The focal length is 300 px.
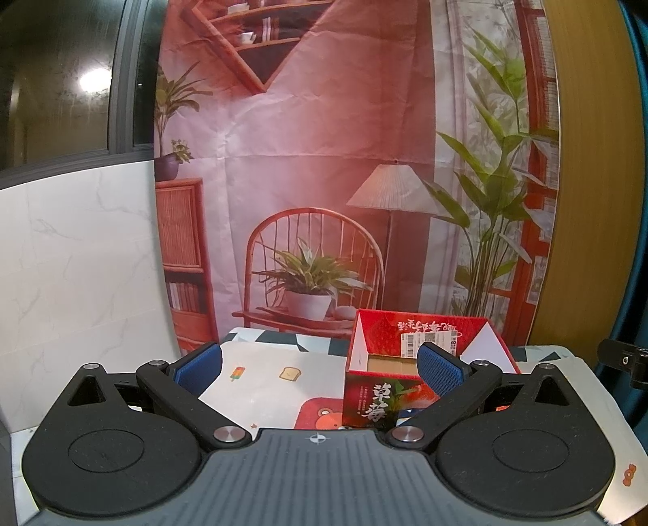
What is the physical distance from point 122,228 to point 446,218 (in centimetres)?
111.8

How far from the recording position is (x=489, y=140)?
2.134 feet

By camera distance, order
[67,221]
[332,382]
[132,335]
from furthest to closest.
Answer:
[132,335] → [67,221] → [332,382]

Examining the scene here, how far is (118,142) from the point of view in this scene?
989 millimetres

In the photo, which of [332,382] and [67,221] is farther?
[67,221]

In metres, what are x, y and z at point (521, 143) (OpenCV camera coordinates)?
(0.552, -0.353, 0.627)

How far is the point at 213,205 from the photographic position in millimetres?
860

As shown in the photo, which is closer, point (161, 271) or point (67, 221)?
point (67, 221)

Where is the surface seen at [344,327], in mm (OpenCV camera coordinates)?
(79, 166, 915)

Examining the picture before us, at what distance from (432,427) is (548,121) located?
3.063 feet

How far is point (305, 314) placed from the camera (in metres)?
0.926

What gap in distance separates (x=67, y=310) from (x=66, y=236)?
0.932ft

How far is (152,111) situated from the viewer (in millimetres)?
1051

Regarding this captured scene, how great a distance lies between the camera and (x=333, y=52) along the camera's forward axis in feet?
2.132

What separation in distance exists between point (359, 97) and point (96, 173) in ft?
3.083

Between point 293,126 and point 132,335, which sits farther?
point 132,335

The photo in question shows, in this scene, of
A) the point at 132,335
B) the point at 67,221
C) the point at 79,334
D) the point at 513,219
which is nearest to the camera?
the point at 513,219

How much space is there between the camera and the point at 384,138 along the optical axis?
713 millimetres

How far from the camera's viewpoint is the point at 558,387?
0.067m

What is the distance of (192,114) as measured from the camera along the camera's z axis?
30.57 inches

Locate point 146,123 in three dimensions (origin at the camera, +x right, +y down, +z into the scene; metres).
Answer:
(-0.753, -0.660, 1.051)

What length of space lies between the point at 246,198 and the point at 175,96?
43.8 centimetres

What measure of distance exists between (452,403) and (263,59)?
2.987 ft
